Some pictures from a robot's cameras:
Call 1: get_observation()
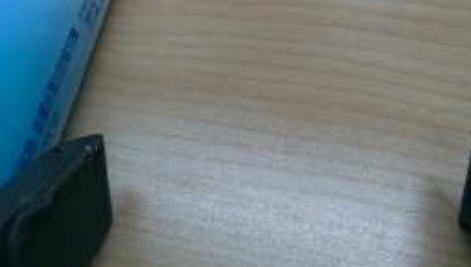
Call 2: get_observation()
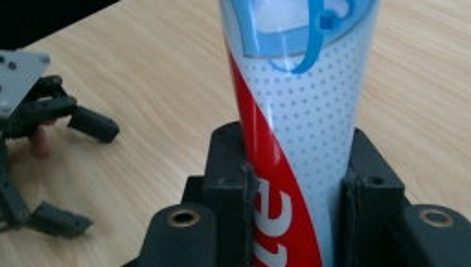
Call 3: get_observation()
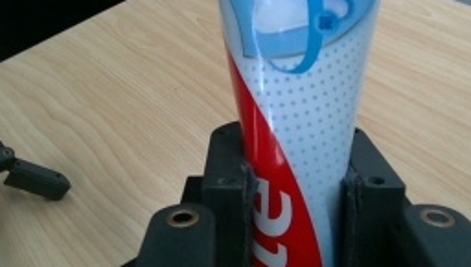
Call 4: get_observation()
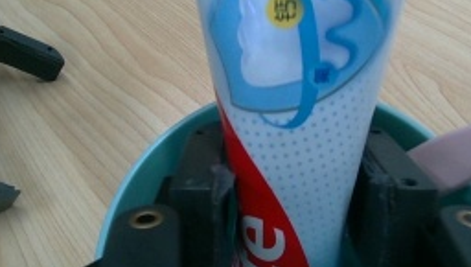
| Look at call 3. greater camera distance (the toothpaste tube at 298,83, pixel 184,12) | pixel 184,12 |
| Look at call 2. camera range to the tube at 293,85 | 2.7 inches |
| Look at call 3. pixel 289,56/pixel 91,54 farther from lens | pixel 91,54 |
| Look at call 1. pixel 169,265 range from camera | 3.9 inches |
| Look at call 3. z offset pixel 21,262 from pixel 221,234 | 7.7 inches |
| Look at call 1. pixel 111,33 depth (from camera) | 5.1 inches |
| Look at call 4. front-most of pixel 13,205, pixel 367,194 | pixel 367,194 |
